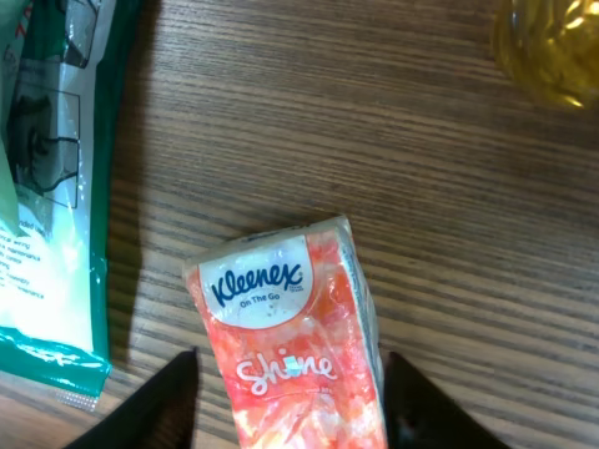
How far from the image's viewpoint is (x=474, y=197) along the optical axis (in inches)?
5.28

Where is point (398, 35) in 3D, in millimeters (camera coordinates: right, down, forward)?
(32, -61, 130)

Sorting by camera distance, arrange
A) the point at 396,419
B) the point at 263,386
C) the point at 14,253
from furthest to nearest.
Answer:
the point at 14,253 → the point at 263,386 → the point at 396,419

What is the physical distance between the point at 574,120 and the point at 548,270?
0.157ft

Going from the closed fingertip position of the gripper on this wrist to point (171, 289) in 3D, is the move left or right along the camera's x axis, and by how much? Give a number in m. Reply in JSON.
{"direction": "left", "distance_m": 0.049}

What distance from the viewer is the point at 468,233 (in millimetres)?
136

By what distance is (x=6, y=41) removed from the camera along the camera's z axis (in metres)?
0.12

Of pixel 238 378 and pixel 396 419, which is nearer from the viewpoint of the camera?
pixel 396 419

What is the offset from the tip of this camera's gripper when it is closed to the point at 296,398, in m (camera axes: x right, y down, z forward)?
(0.001, 0.021, 0.033)

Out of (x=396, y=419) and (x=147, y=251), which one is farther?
(x=147, y=251)

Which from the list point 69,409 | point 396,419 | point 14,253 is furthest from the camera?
point 69,409

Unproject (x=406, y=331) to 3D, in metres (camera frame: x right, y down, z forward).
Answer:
(0.038, 0.038, 0.146)

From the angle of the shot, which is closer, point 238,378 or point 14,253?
point 238,378

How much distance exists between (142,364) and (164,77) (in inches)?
4.58

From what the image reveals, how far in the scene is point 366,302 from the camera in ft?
0.44

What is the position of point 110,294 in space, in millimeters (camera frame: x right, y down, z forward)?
(-79, 29, 166)

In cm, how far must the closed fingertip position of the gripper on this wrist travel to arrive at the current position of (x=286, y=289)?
3.0

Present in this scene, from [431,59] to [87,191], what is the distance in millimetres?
124

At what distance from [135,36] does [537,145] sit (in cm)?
14.3

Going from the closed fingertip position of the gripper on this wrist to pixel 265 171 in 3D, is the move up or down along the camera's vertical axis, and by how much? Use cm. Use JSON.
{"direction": "up", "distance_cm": 5.4}

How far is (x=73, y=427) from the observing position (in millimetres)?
181

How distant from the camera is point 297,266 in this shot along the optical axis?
0.12m

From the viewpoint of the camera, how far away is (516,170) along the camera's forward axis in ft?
0.43

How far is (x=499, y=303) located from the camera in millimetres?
138

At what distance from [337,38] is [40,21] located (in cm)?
9.7

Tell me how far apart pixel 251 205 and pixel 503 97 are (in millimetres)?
90

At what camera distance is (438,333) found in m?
0.14
